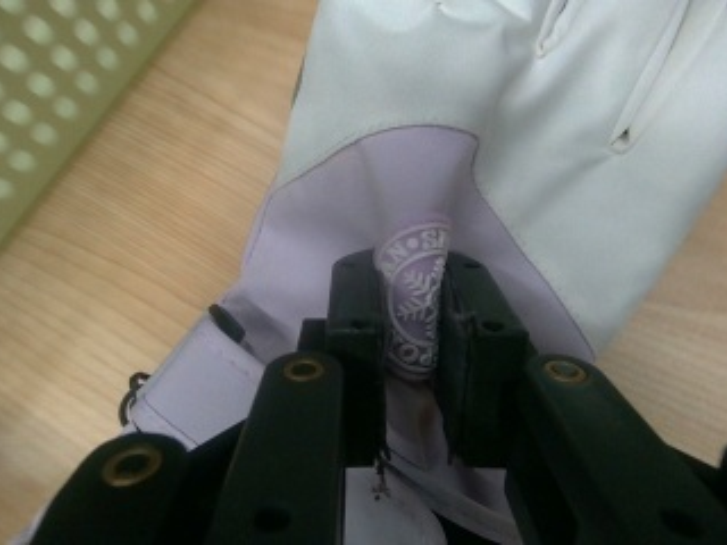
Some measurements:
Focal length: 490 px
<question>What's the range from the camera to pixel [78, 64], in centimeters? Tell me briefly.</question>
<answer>Pixel [78, 64] appears at a camera distance of 20.9 cm.</answer>
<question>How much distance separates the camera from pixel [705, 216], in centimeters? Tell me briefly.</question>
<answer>From the viewpoint of this photo, pixel [705, 216] is 19.1 cm away.</answer>
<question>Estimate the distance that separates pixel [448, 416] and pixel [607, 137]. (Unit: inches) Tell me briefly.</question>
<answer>The direct distance between pixel [448, 416] and pixel [607, 137] works out to 2.6 in.</answer>
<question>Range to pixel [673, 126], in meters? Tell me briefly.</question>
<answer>Pixel [673, 126] is at a depth of 0.101 m.</answer>
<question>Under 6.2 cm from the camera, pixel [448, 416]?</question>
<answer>Nope</answer>
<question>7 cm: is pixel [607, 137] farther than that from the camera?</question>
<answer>Yep</answer>
